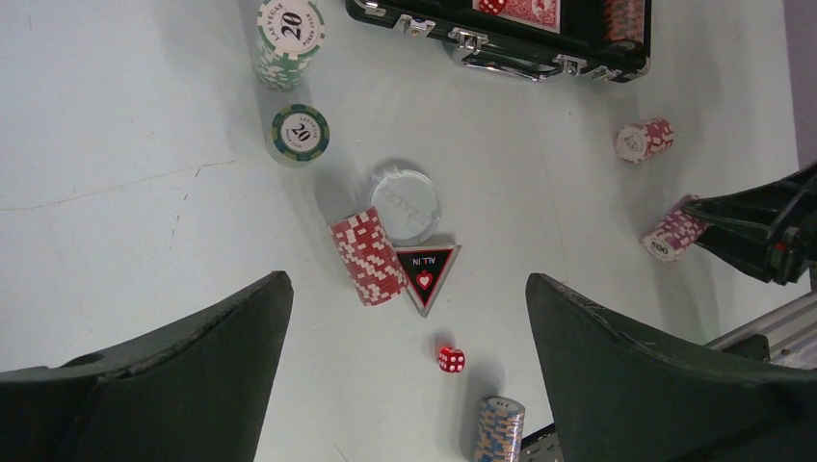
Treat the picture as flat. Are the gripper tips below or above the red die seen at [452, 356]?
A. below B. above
B
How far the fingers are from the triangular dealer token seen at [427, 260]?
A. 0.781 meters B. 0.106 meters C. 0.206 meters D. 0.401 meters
C
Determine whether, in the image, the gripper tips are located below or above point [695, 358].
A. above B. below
A
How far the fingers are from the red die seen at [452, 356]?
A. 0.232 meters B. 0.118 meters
A
